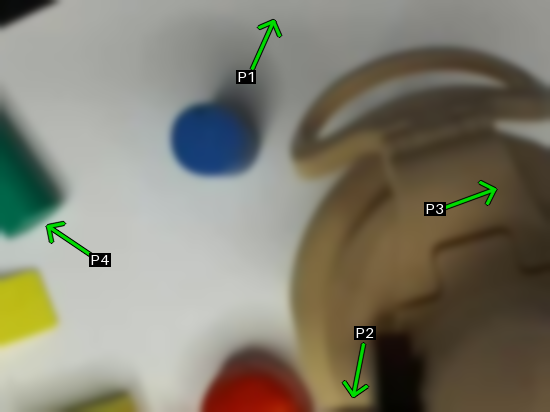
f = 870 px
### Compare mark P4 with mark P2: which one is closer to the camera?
mark P2

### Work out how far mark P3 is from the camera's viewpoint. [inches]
6.6 inches

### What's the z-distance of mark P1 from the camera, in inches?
16.5 inches

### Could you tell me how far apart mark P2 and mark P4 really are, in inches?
11.0 inches

